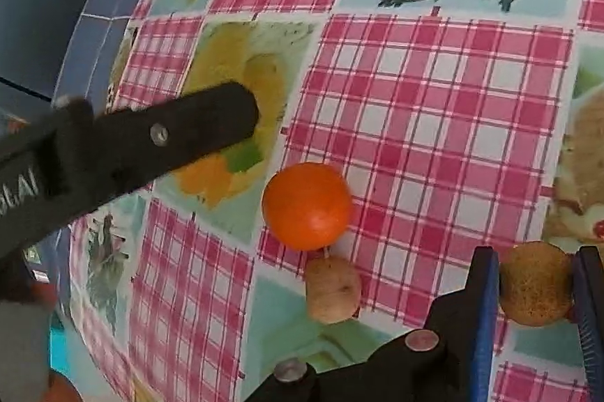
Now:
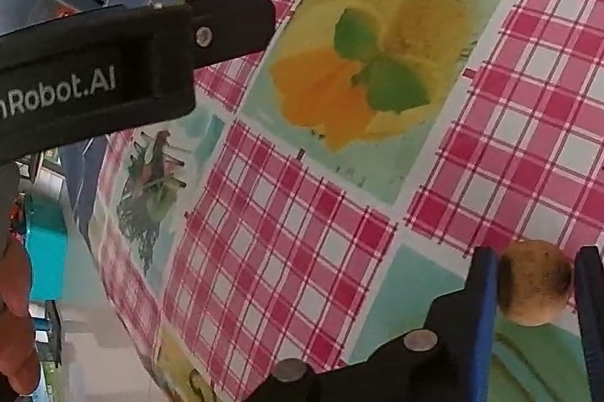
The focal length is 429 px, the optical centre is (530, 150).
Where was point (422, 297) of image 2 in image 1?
[276, 313]
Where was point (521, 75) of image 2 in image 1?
[315, 124]
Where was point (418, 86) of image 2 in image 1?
[255, 148]
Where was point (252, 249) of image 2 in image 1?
[175, 296]
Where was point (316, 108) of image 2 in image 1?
[198, 178]
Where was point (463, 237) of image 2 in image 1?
[293, 261]
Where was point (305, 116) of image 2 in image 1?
[192, 185]
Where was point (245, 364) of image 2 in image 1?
[186, 389]
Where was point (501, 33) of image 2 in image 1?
[301, 92]
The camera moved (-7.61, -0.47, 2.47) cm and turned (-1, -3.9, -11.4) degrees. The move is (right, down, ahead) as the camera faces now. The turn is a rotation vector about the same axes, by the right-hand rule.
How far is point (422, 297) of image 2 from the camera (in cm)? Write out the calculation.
In image 1: (276, 313)
Lens distortion: too large to triangulate
Estimated depth ≈ 14.1 cm
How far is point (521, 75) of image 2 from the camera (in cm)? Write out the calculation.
In image 1: (315, 124)
Lens distortion: too large to triangulate
Estimated depth ≈ 15.5 cm
